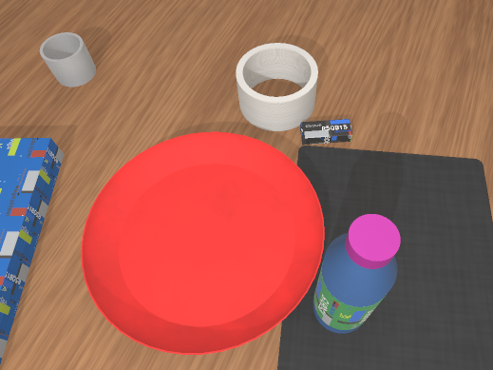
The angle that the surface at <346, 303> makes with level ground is 90 degrees.
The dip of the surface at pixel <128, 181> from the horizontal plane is 39 degrees.
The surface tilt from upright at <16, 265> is 0 degrees.
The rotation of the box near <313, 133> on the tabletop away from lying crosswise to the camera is 2 degrees.
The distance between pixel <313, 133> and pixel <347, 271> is 9 in.
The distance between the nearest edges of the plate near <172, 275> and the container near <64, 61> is 6 in.
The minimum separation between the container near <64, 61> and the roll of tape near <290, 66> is 8 in.
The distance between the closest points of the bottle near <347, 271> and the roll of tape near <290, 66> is 7 in.
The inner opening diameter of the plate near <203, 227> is 9 in.
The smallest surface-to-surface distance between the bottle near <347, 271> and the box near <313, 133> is 6 in.
